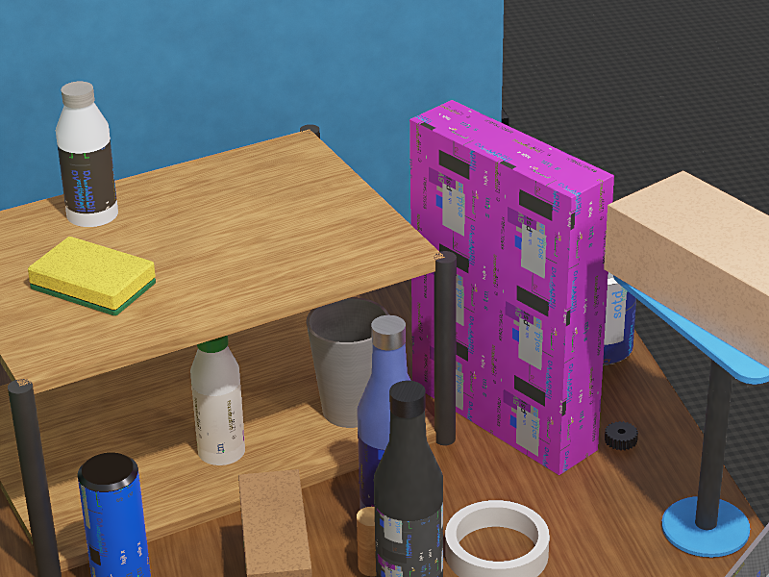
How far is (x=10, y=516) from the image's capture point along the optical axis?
175.3 cm

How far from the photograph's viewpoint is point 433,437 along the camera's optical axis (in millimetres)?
1832

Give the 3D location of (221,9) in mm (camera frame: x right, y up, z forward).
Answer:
(-200, 342, 2242)

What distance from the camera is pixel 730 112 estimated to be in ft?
12.145

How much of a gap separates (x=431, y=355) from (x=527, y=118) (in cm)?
188.3

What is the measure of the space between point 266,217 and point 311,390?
0.681 feet

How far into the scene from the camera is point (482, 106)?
2.409 metres

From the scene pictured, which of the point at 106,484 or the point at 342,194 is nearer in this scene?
the point at 106,484

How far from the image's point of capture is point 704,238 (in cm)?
153.8

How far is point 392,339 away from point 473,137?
23.2 centimetres

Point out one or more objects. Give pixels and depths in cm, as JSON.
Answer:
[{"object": "bottle", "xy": [217, 403], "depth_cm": 175.1}, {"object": "can", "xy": [113, 516], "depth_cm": 159.5}]

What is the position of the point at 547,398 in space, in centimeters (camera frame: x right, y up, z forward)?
(15.6, -10.6, 175.5)

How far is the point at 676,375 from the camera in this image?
2.954m

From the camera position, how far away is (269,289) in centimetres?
168.1

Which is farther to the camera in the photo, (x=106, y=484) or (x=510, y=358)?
(x=510, y=358)

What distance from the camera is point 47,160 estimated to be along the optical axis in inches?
90.24

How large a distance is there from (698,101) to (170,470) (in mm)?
2205

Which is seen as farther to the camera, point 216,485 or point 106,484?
point 216,485
